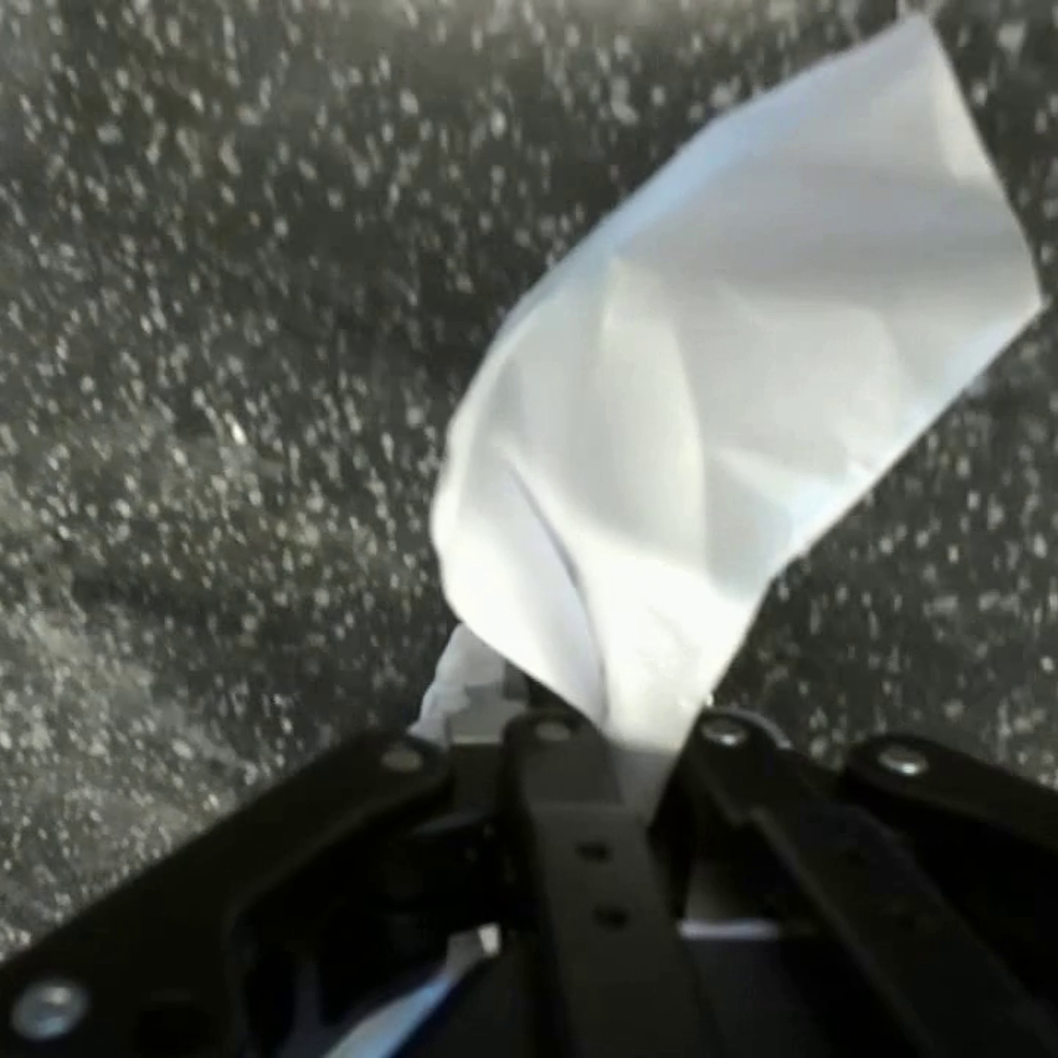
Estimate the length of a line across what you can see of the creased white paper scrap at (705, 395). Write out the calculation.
Actual size: about 8.6 cm
Edge pixels: (494, 651), (959, 90)
Size in the image = sqrt((959 - 494)^2 + (651 - 90)^2) = 729 px
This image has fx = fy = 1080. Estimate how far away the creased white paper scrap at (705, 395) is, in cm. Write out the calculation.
Depth = focal length * actual size / size in the image = 1080 * 8.6 / 729 = 12.7 cm
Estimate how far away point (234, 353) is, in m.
0.167
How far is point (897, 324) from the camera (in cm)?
12.8
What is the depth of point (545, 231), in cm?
14.8
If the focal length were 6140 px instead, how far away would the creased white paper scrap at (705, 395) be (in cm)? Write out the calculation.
Depth = focal length * actual size / size in the image = 6140 * 8.6 / 729 = 72.4 cm
